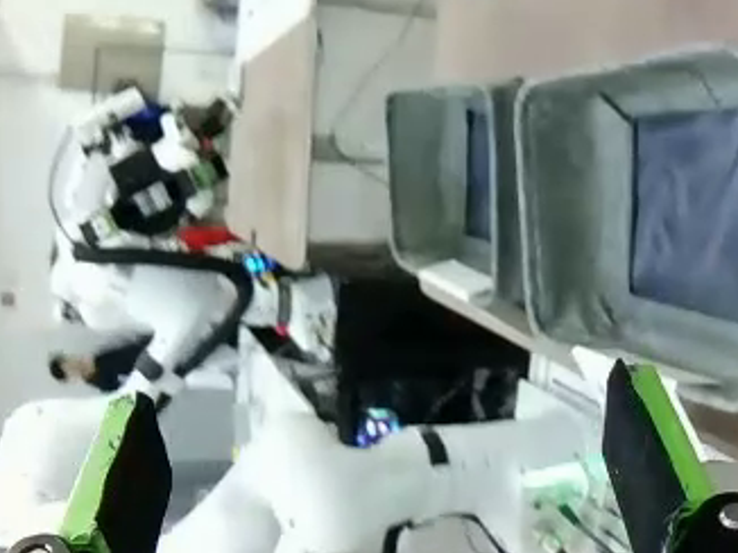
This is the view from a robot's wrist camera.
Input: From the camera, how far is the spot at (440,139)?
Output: The spot at (440,139) sits about 101.5 cm away.
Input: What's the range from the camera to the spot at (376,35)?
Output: Looks like 248.3 cm.
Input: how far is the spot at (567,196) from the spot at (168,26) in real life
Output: My estimate is 540.5 cm.
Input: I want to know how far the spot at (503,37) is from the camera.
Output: Depth: 94.3 cm.
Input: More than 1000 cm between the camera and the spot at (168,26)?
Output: nope
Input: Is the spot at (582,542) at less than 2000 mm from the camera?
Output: yep
